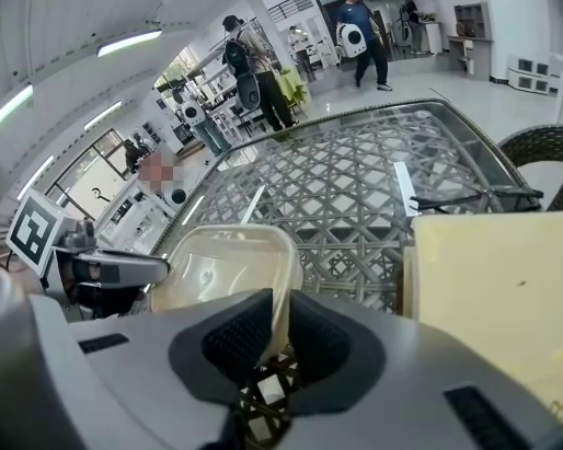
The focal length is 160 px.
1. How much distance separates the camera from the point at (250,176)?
~0.349 meters.
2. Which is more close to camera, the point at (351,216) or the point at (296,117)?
The point at (351,216).
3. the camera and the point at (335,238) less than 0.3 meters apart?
Yes.
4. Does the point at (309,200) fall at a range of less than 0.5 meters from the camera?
Yes.
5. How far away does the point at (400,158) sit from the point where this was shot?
~0.194 meters.
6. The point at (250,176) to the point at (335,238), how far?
~0.245 meters.
